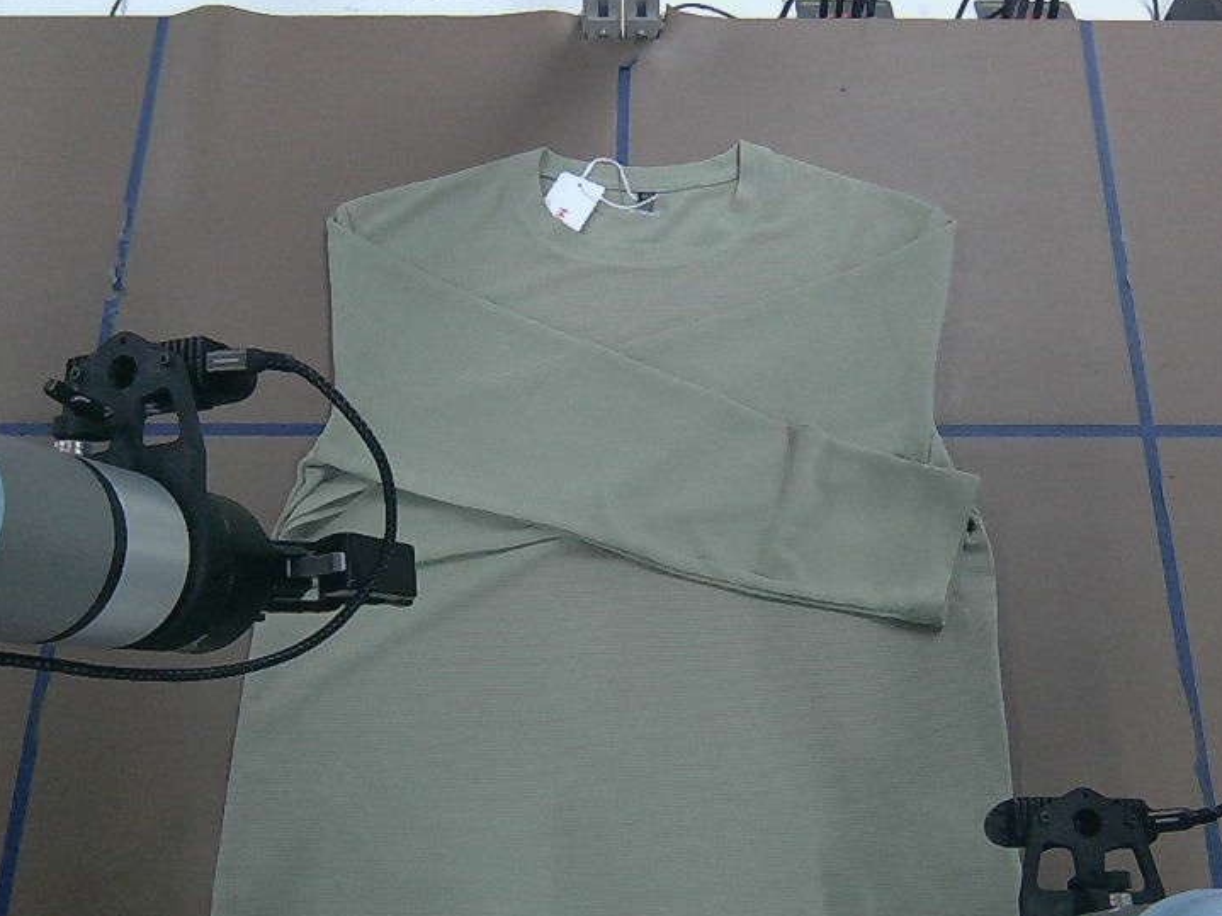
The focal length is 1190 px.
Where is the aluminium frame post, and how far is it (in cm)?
(621, 0), 99.1 cm
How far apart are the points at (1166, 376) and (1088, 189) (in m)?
0.178
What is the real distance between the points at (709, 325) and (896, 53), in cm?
32.4
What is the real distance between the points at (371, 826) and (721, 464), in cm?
35.7
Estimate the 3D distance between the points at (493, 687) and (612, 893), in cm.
16.2
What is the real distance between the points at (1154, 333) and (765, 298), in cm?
30.6
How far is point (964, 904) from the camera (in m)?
0.776
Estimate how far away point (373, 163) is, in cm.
98.3
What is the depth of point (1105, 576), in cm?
86.1
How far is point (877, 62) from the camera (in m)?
1.029
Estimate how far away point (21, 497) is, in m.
0.401
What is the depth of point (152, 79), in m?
1.013
